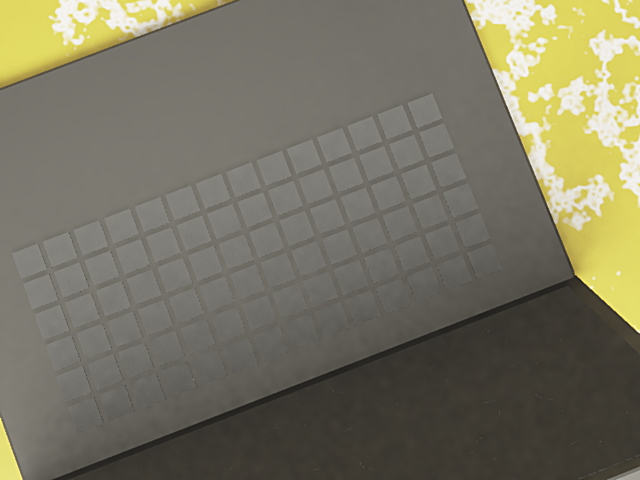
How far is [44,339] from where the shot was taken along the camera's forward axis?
73.4 cm

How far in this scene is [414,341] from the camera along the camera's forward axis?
28.81 inches

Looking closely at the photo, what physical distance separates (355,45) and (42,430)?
0.29m

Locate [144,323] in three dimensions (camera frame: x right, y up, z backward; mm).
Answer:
(-102, -48, -735)

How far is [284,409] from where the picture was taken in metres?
0.71

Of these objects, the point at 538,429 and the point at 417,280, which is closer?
the point at 538,429

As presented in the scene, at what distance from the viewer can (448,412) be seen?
64.0 cm

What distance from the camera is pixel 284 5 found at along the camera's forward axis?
75.5 centimetres

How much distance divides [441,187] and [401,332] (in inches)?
3.46

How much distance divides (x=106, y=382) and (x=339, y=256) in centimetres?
15.3

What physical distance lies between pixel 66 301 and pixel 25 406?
0.211 ft

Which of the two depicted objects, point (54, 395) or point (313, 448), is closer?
point (313, 448)

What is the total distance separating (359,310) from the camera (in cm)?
73.6

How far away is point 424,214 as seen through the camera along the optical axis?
74.1 centimetres

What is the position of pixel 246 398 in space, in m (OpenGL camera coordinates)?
(-0.042, -0.091, -0.732)

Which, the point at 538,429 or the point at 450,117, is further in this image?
the point at 450,117

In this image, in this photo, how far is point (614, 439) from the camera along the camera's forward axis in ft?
1.85
